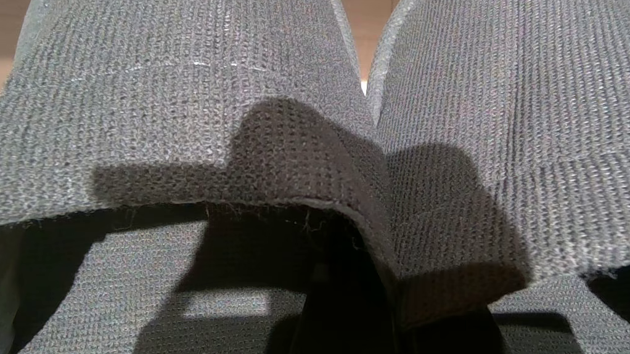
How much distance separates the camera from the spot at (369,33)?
approx. 0.609m
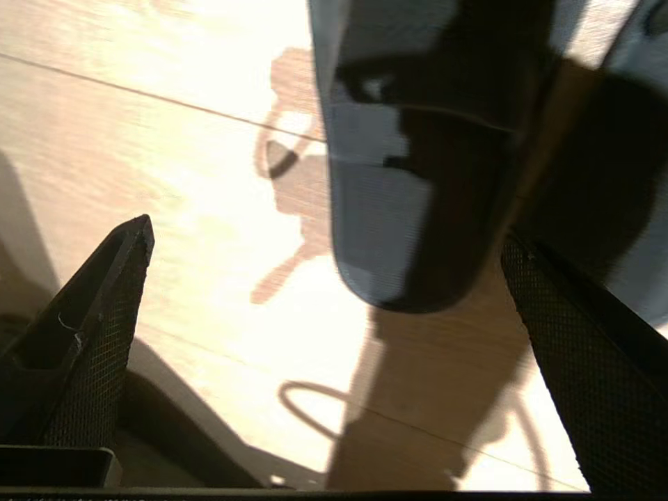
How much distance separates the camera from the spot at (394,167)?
approx. 0.215m
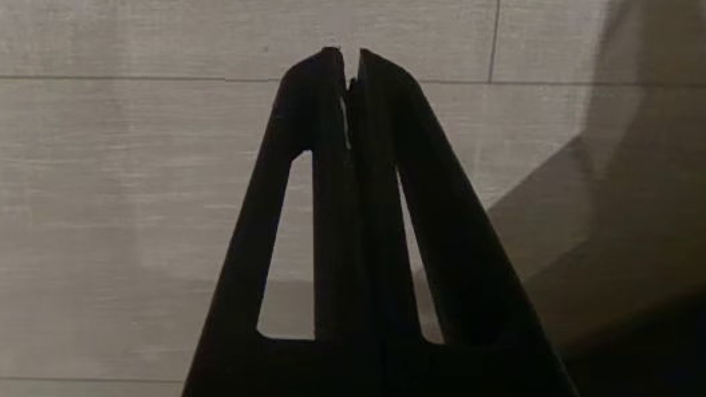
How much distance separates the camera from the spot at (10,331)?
approx. 0.511m
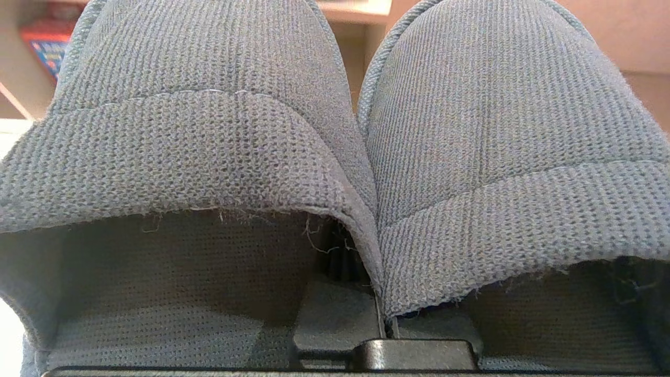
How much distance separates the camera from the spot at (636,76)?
approx. 1.176m
